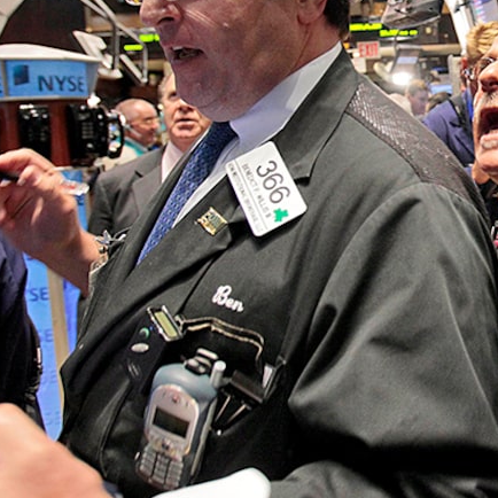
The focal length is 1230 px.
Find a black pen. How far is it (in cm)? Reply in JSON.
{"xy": [13, 177], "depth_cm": 132.8}
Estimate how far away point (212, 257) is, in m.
1.044
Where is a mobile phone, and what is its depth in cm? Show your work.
Pixel: (177, 425)
Edge pixels: (158, 488), (192, 371)
Size in the image = √((192 - 158)² + (488 - 371)²) = 122 px
Real size ≈ 9.5 cm
Distance from the camera = focal length · real size / size in the image = 1230 · 9.5 / 122 = 95.8 cm
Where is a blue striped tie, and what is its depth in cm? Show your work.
Pixel: (189, 180)
Edge pixels: (138, 261), (226, 124)
Size in the image = √((226 - 138)² + (261 - 124)²) = 163 px
Real size ≈ 16.6 cm
Distance from the camera = focal length · real size / size in the image = 1230 · 16.6 / 163 = 125.3 cm
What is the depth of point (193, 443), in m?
0.955
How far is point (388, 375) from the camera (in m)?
0.927
